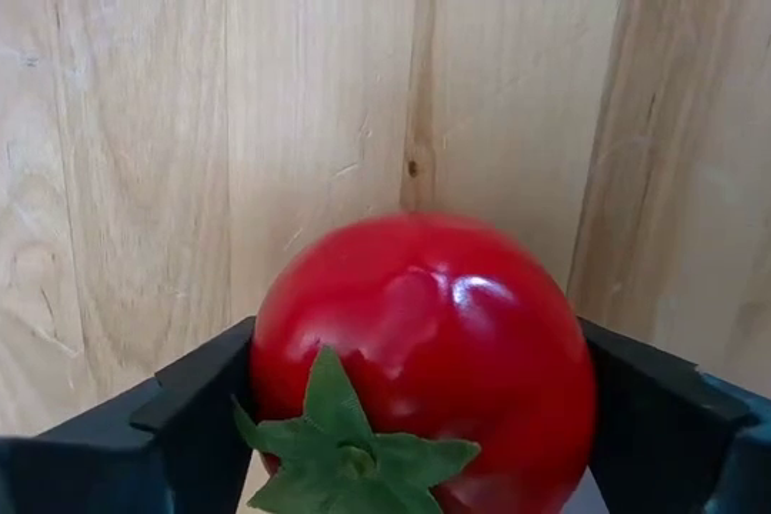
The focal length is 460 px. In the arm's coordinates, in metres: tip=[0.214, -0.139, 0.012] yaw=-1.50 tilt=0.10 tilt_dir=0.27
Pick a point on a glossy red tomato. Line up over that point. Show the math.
Glossy red tomato: at (423, 356)
Going straight down, the gripper lands at: (405, 342)
Offset right in the image ≈ 0.000 m
Offset up in the image ≈ 0.014 m, ignoring height (the point only appears below the landing spot because of the viewpoint)
Image right, in the arm's axes = (cos(yaw), sin(yaw)) = (cos(-1.50), sin(-1.50)) = (0.071, -0.997)
Image up, in the arm's axes = (-sin(yaw), cos(yaw)) = (0.997, 0.071)
Move = offset right × image right + offset up × image up = 0.000 × (0.071, -0.997) + 0.014 × (0.997, 0.071) = (0.014, 0.001) m
Goal = tip + move = (0.214, -0.139) + (0.014, 0.001) = (0.228, -0.138) m
Distance to move = √(0.014² + 0.001²) = 0.014 m
Lined up before the move (within 0.02 m)? 0.014 < 0.02, so yes
